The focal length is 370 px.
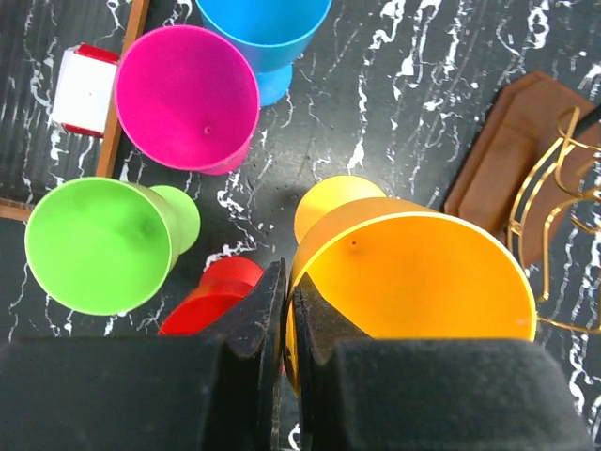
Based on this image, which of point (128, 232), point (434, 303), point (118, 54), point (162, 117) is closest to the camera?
point (434, 303)

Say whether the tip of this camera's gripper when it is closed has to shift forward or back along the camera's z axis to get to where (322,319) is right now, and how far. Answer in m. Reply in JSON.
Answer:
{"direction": "back", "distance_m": 0.060}

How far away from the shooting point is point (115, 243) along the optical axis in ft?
0.977

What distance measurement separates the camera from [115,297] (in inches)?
9.31

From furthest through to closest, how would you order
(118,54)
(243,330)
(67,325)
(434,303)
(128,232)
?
(67,325) → (118,54) → (128,232) → (434,303) → (243,330)

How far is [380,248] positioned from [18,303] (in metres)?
0.377

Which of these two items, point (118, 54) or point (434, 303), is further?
point (118, 54)

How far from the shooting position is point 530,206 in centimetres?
41.0

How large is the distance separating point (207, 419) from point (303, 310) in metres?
0.063

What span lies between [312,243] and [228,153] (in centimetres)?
17.7

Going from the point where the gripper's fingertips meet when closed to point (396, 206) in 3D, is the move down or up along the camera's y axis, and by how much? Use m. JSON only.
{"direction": "up", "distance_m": 0.026}

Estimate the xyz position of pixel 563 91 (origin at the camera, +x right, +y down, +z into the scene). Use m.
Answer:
(0.302, -0.152, 0.406)

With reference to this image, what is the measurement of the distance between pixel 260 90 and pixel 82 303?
25.7 cm

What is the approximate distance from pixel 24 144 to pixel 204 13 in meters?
0.259

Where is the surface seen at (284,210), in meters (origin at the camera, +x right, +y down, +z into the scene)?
(-0.010, -0.018, 0.392)

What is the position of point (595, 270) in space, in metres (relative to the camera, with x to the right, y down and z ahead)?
(0.372, 0.052, 0.447)

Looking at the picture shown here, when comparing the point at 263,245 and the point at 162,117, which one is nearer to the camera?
the point at 162,117

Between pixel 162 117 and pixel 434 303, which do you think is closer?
pixel 434 303

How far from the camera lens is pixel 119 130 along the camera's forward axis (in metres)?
0.350

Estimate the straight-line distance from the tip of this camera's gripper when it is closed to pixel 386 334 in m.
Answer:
0.059

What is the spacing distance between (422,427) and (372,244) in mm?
175

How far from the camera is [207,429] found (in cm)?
3.3

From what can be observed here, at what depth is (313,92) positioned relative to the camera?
1.256 feet

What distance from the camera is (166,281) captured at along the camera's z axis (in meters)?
0.386

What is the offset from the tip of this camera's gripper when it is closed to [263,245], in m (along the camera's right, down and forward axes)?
(-0.031, 0.000, 0.245)

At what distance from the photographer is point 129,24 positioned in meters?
0.330

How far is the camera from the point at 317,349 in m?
0.068
